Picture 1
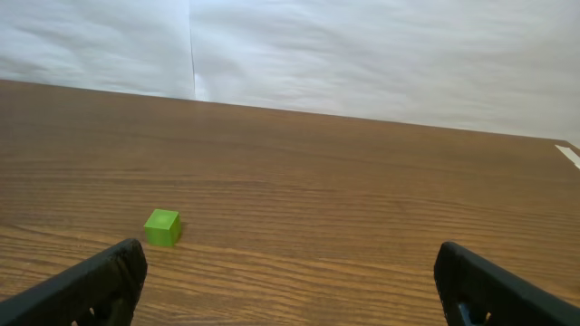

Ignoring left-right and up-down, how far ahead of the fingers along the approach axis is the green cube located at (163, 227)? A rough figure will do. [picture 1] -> 14 cm
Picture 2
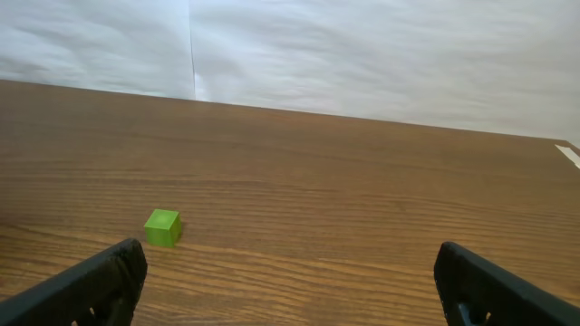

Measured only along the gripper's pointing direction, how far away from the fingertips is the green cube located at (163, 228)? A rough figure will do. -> 13 cm
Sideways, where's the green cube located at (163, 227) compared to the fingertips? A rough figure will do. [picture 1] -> Left by 14 cm
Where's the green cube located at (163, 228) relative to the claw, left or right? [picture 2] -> Left
